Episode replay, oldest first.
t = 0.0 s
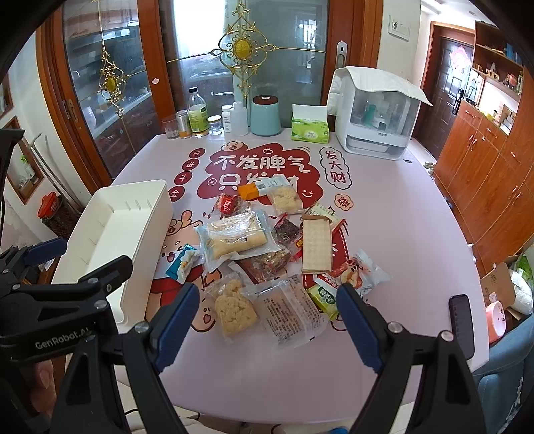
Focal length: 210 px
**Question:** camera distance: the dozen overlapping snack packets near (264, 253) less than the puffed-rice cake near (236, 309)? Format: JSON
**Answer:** {"estimate": false}

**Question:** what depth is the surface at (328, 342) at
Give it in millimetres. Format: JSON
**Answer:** {"estimate_mm": 285}

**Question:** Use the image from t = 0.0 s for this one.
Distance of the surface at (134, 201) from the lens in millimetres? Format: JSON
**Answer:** {"estimate_mm": 443}

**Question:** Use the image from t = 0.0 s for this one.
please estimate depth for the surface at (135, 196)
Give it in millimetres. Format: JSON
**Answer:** {"estimate_mm": 434}

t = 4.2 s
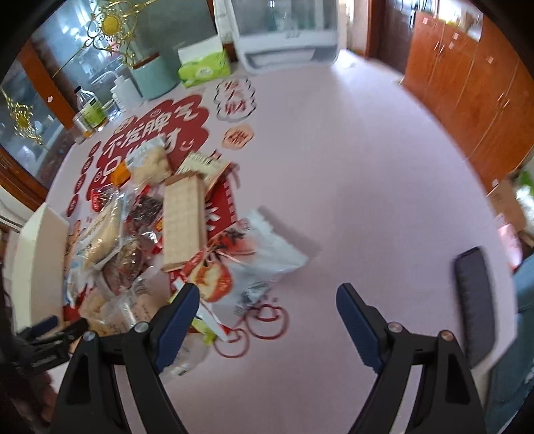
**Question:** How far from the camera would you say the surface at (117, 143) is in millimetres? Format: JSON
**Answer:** {"estimate_mm": 379}

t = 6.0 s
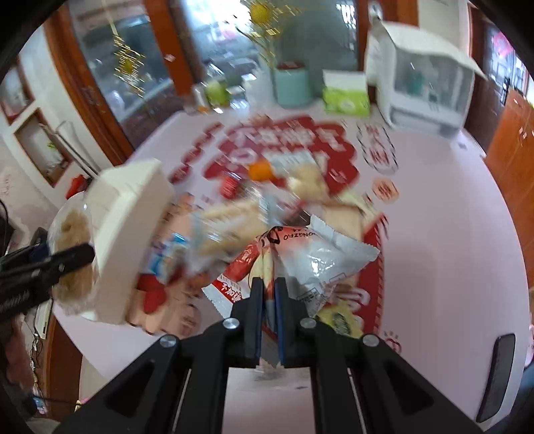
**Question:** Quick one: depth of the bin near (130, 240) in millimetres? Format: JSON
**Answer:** {"estimate_mm": 277}

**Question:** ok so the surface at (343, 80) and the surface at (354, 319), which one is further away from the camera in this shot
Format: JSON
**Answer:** {"estimate": "surface at (343, 80)"}

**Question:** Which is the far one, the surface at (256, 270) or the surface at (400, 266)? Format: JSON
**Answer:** {"estimate": "surface at (400, 266)"}

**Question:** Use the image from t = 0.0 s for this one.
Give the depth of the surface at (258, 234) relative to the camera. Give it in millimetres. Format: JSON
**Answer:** {"estimate_mm": 369}

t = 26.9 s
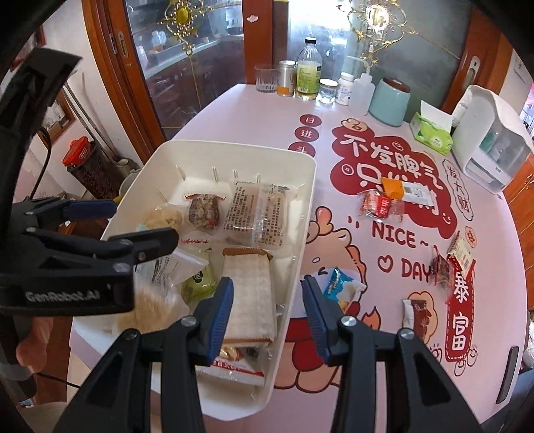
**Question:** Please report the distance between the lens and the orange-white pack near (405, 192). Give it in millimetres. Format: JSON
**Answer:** {"estimate_mm": 317}

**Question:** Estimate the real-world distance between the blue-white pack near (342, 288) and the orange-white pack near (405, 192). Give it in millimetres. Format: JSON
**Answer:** {"estimate_mm": 236}

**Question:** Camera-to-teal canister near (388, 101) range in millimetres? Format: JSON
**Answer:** {"estimate_mm": 406}

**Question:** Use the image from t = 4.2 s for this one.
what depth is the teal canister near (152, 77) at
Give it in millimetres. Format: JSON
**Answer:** {"estimate_mm": 375}

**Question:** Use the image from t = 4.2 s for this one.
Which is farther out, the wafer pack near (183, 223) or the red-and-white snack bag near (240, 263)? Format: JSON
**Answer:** {"estimate": "wafer pack"}

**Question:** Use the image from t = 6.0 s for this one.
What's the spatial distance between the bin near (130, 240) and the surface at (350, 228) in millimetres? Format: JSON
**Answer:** {"estimate_mm": 337}

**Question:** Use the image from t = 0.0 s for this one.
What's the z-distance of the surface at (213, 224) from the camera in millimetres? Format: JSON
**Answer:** {"estimate_mm": 410}

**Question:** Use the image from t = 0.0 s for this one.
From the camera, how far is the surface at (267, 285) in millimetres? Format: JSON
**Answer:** {"estimate_mm": 328}

